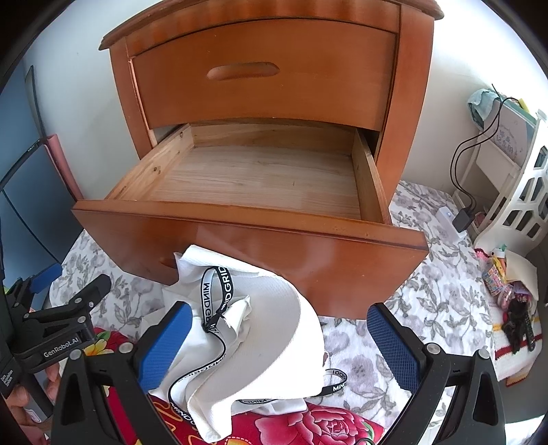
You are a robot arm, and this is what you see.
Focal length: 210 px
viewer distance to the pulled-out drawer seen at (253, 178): 13.4 in
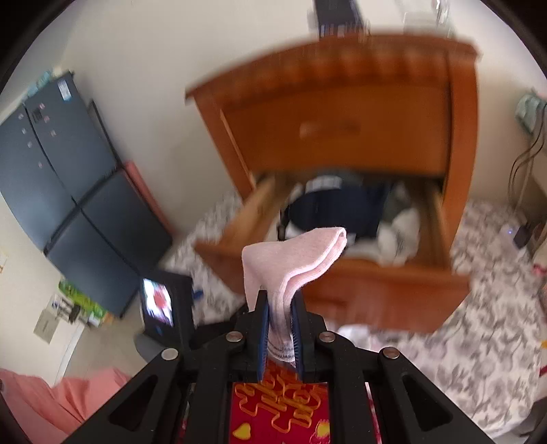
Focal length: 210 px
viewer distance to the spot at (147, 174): 51.9 in
